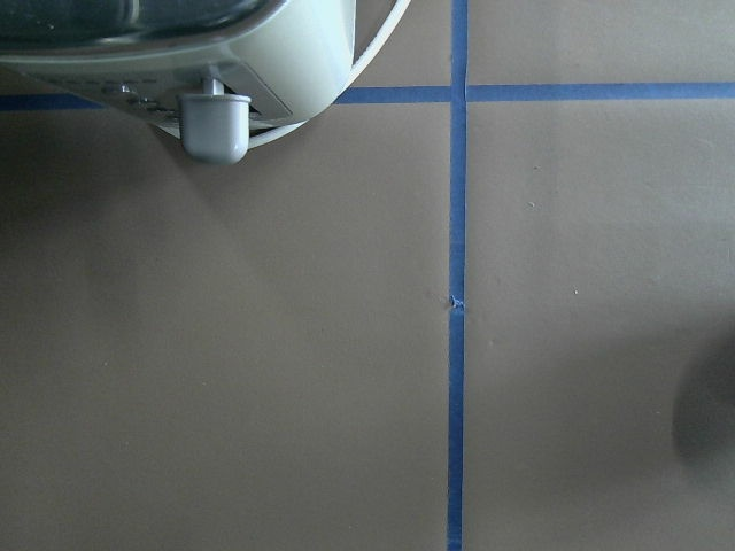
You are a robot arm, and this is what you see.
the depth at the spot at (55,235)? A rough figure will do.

approximately 0.36 m

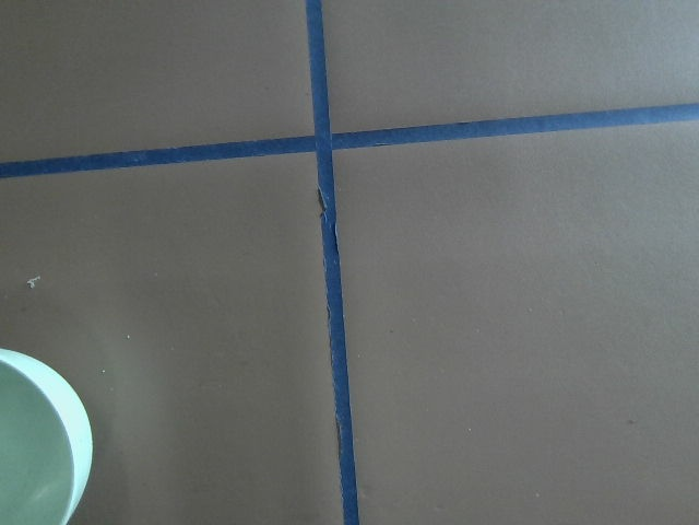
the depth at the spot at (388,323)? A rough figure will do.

approximately 0.33 m

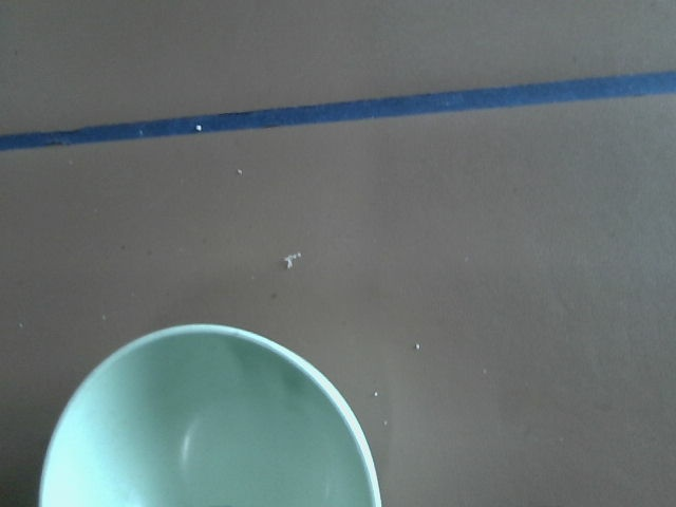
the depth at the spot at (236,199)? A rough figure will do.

approximately 0.25 m

